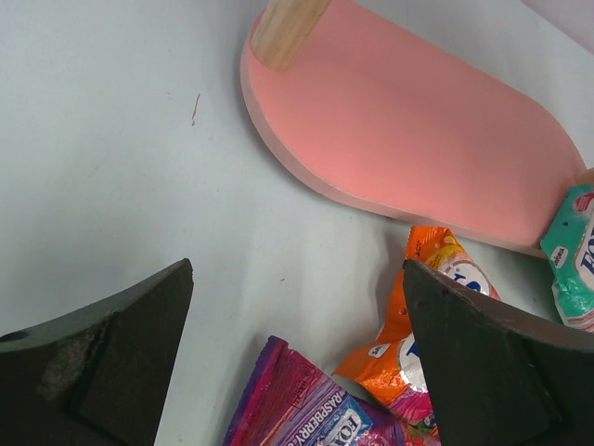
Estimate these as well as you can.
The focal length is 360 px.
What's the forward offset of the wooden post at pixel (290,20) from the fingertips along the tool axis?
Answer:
About 0.137 m
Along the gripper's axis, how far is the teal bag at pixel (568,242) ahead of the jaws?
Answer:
About 0.104 m
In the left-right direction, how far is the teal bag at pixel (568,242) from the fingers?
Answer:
Right by 0.234 m
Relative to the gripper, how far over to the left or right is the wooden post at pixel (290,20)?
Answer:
Left by 0.003 m
